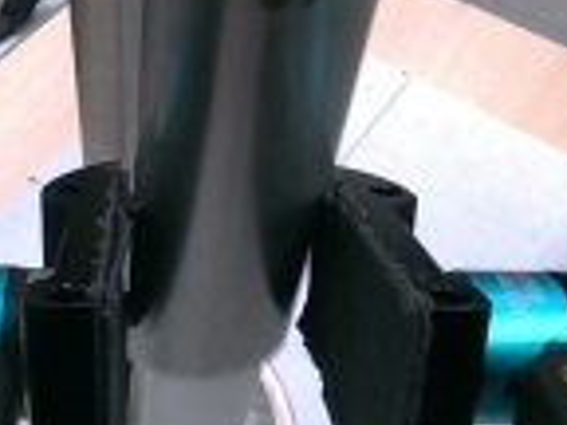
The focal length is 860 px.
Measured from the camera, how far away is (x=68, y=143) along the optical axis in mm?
488

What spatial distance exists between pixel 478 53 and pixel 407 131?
10.3 cm

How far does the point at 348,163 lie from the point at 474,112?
0.088 meters

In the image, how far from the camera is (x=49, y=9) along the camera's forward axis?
1.386 metres

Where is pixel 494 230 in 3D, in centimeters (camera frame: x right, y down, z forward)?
(10.9, 0.9, 47.8)

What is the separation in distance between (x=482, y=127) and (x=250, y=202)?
0.445 metres

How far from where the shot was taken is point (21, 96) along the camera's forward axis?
512mm

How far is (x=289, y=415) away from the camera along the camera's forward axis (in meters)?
0.399

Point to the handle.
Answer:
[230, 120]

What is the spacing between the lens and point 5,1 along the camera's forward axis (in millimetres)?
1357

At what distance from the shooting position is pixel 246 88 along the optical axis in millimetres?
85

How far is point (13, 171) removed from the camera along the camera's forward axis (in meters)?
0.477

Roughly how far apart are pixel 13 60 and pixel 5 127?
0.058 metres

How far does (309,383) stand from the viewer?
41.2 cm

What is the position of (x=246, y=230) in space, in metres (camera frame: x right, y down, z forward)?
(-0.004, 0.002, 0.094)
